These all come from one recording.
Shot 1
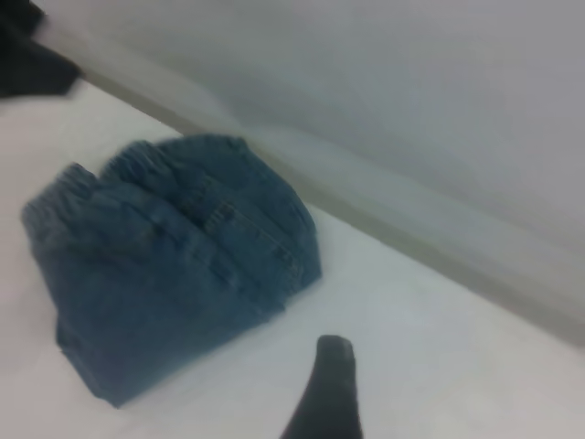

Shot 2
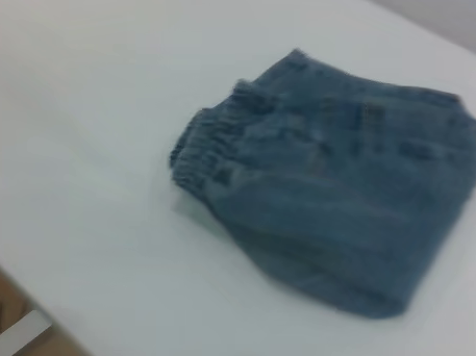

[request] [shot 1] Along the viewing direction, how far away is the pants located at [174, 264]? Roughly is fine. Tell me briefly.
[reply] 61 cm.
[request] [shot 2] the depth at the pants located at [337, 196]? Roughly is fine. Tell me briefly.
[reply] Roughly 59 cm.
